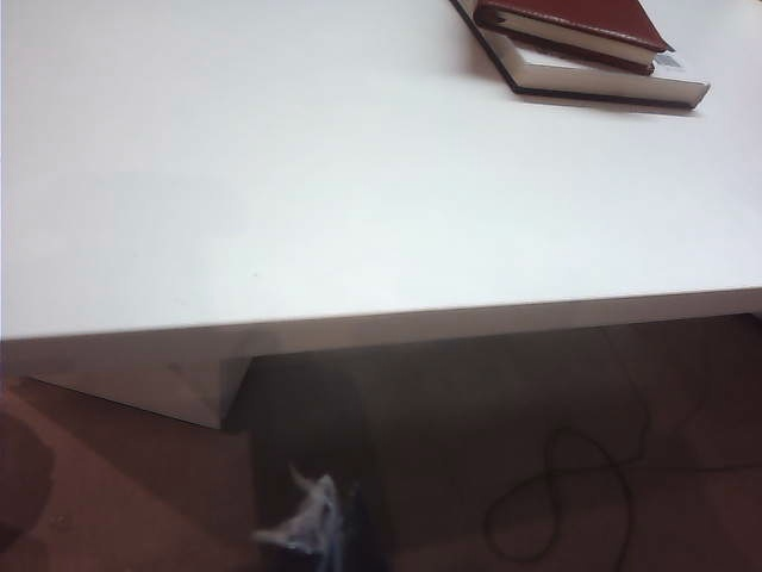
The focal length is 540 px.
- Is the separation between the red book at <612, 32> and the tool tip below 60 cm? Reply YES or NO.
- YES
